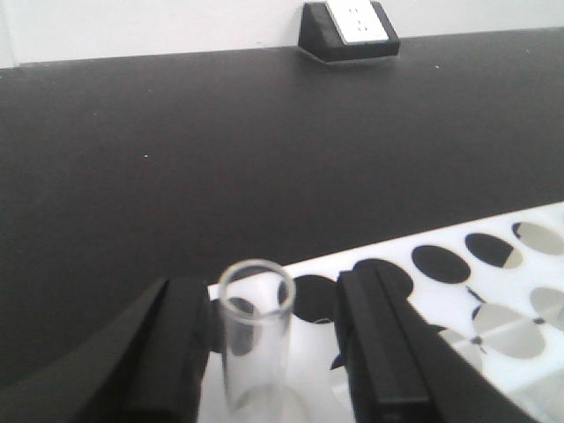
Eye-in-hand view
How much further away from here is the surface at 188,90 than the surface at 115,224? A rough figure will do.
217 mm.
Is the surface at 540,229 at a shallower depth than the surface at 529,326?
No.
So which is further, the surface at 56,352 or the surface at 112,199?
The surface at 112,199.
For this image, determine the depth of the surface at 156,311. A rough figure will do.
95 mm.
